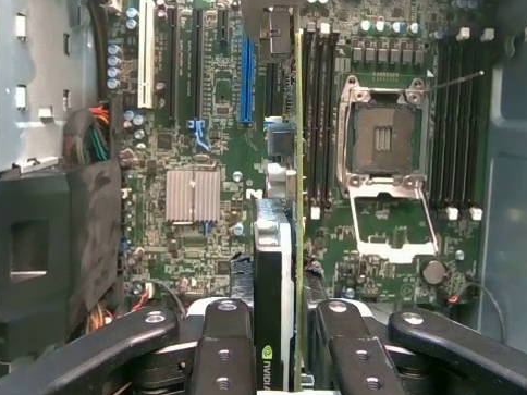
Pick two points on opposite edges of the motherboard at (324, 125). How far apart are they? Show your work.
Physical size ~ 30.7 cm
Edges: (121, 134), (486, 119)
Size in the image = sqrt((486 - 121)**2 + (134 - 119)**2) = 365 px
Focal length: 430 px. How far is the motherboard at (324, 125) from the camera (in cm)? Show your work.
Distance = focal length * physical size / size in the image = 430 * 30.7 / 365 = 36.2 cm
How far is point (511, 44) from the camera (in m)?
0.34
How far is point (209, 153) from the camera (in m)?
0.36
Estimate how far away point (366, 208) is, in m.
0.36
